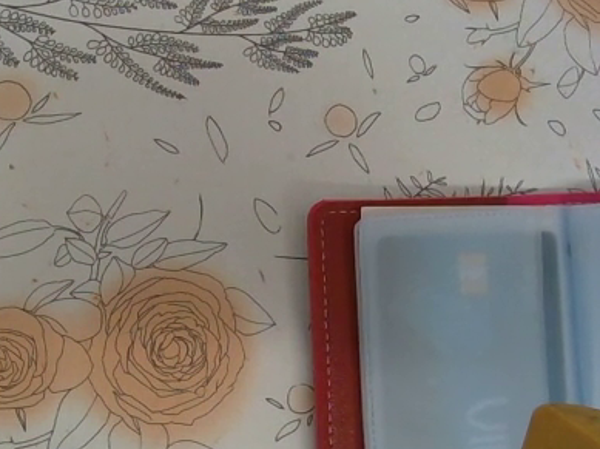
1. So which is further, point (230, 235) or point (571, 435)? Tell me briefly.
point (230, 235)
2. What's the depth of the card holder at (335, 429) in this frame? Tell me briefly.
163 mm or so.
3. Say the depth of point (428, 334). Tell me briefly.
That's 165 mm.
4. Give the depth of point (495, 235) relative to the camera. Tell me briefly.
Maybe 171 mm.
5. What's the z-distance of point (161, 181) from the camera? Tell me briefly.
Estimated at 159 mm.
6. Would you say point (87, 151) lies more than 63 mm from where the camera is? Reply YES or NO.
YES
